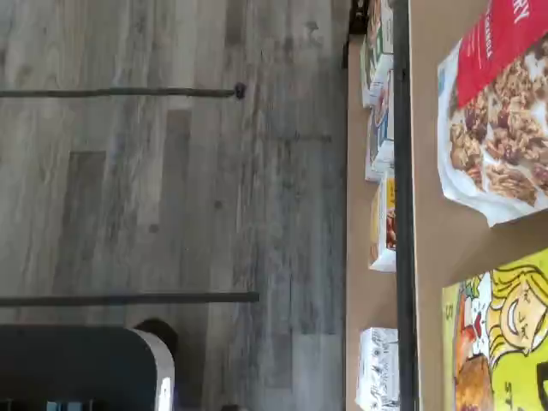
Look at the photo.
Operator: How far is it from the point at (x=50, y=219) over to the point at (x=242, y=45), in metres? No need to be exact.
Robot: I get 0.49 metres.
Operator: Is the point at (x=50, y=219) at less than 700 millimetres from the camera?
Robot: nope
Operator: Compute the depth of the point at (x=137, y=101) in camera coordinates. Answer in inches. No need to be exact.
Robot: About 39 inches from the camera.
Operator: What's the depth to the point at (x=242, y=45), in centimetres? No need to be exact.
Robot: Roughly 101 centimetres.
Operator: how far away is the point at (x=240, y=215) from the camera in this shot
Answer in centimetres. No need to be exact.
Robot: Estimated at 94 centimetres.
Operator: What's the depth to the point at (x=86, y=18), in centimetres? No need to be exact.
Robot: I'd estimate 104 centimetres.
